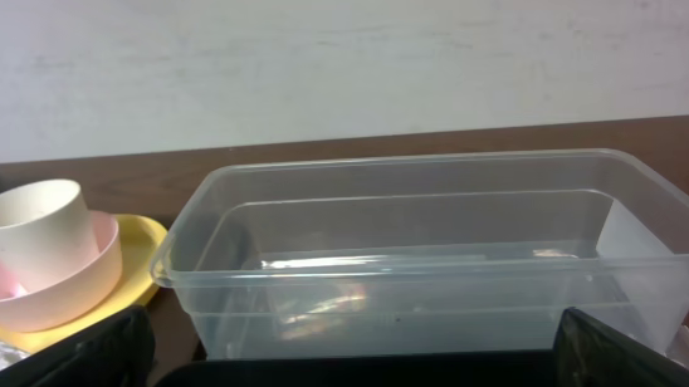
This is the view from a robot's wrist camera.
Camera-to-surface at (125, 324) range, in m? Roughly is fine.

Estimated at 0.09 metres.

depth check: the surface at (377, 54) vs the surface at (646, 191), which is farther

The surface at (377, 54), I'd say.

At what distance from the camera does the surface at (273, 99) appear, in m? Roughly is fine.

Close to 0.61 metres.

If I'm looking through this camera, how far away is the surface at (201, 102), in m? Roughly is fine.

Approximately 0.60 metres.

